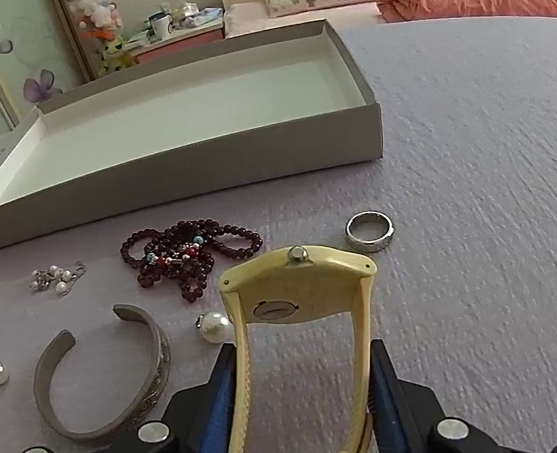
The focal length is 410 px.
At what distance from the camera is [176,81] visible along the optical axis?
38.1 centimetres

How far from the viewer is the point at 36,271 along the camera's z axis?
0.712ft

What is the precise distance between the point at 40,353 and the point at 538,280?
0.237 metres

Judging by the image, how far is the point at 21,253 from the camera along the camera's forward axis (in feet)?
0.799

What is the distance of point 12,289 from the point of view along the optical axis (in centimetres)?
21.8

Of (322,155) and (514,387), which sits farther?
(322,155)

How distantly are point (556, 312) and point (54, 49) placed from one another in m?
2.299

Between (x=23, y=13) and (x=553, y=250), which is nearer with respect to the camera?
(x=553, y=250)

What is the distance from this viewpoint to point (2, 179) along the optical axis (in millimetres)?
324

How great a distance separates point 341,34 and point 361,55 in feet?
0.266

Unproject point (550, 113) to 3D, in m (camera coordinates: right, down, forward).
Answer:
(0.189, -0.083, 0.233)

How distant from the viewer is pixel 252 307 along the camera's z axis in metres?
0.128

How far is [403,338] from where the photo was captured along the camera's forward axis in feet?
0.471

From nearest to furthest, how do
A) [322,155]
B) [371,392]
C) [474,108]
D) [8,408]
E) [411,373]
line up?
[371,392], [411,373], [8,408], [322,155], [474,108]

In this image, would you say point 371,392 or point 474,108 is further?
point 474,108

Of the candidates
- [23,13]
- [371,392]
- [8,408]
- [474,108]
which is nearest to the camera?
[371,392]

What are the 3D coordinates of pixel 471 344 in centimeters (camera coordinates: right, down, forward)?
(7.1, 4.3, 13.4)

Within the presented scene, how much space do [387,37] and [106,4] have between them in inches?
77.48

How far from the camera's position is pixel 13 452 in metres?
0.135

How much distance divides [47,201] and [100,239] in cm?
4.6

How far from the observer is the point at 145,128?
32.7cm

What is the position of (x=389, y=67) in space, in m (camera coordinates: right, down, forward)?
(0.093, -0.137, 0.323)

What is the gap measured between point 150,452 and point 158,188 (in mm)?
180
